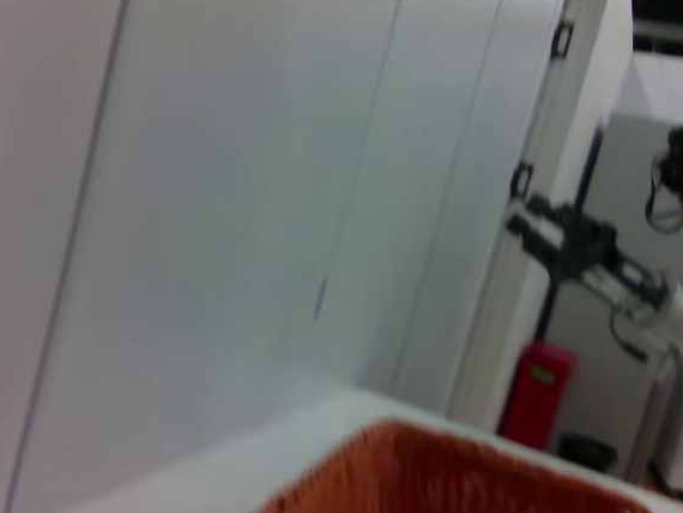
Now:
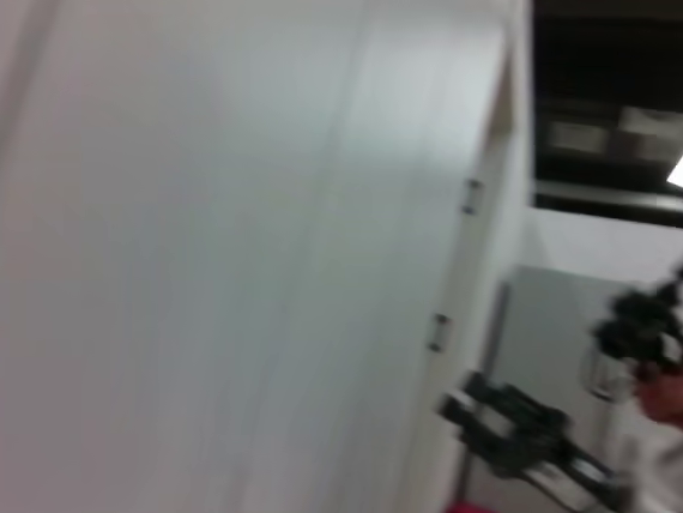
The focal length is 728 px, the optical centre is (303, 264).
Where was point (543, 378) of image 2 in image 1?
[629, 227]
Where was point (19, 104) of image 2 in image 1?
out of view
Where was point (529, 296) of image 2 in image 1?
[622, 145]
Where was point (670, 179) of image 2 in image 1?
out of view
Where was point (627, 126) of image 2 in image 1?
out of view
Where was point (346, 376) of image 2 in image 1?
[417, 211]
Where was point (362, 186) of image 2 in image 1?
[435, 32]
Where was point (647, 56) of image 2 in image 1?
out of view
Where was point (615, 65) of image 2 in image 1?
out of view
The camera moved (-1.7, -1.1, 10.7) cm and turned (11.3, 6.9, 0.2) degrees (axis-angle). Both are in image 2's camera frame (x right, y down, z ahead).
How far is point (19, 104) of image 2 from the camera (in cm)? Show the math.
In image 1: out of view, so can't triangulate
Depth ≈ 29.0 cm
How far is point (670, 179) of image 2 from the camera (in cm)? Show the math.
In image 1: out of view, so can't triangulate
Depth ≈ 314.6 cm
